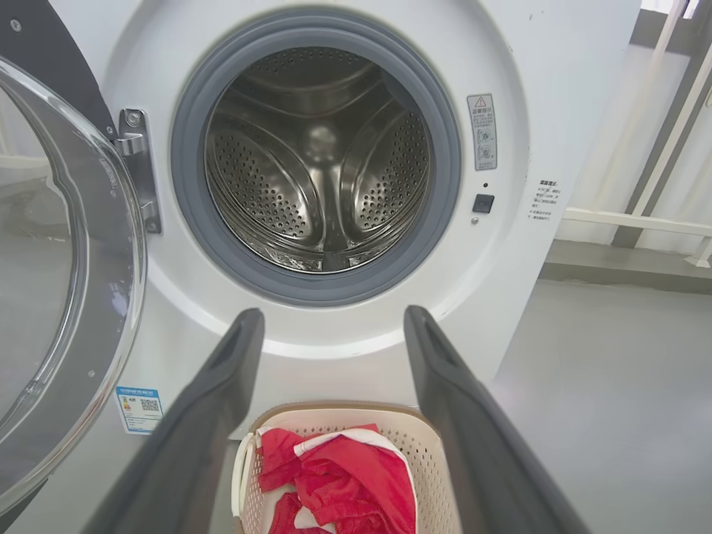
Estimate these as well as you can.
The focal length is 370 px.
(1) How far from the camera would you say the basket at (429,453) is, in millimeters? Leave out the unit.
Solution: 534
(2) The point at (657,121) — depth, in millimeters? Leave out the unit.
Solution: 1296
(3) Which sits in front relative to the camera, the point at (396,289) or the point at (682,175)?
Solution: point at (396,289)
